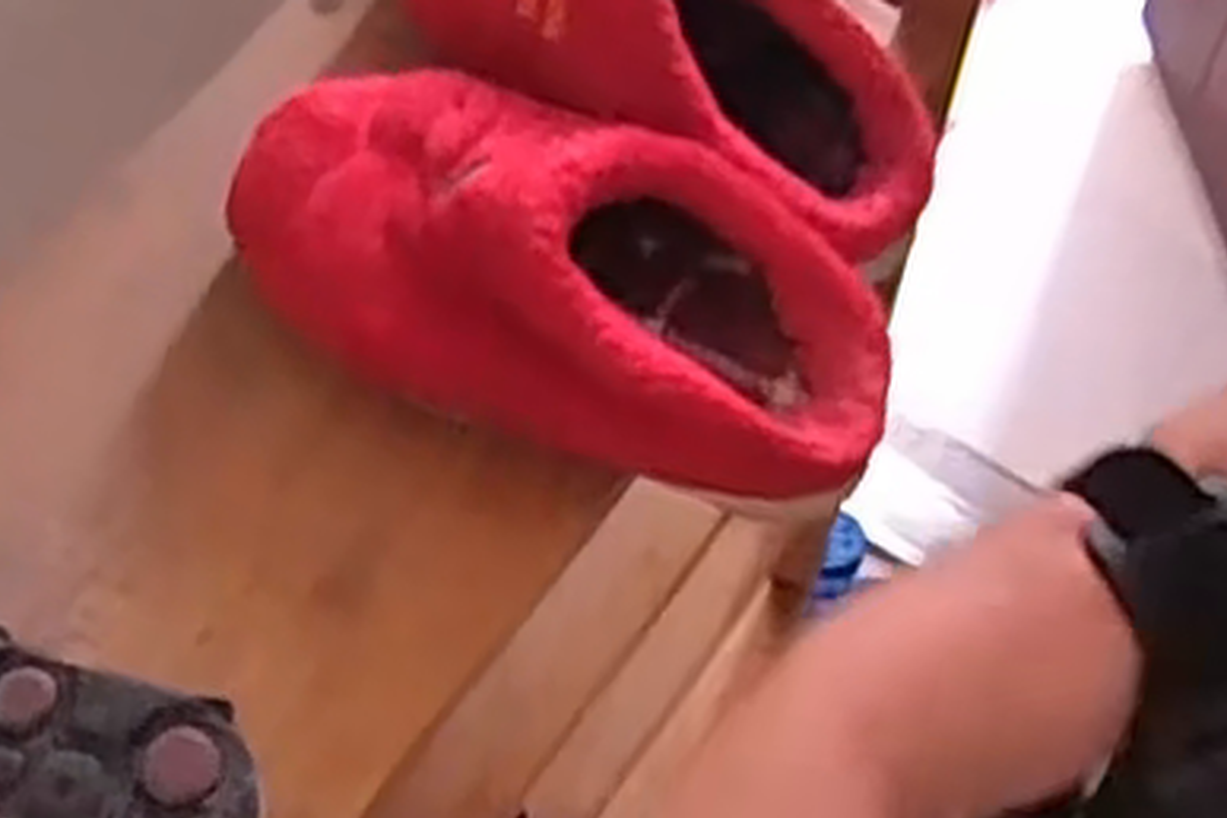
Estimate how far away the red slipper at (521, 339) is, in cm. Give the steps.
Opposite edges: (230, 182), (889, 381)
True size across the line of sight ≈ 23.9 cm
Apparent size = √((889 − 230)² + (381 − 182)²) = 688 px
Focal length ≈ 1850 px
Depth = focal length × true size ÷ apparent size = 1850 × 23.9 ÷ 688 = 64.3 cm
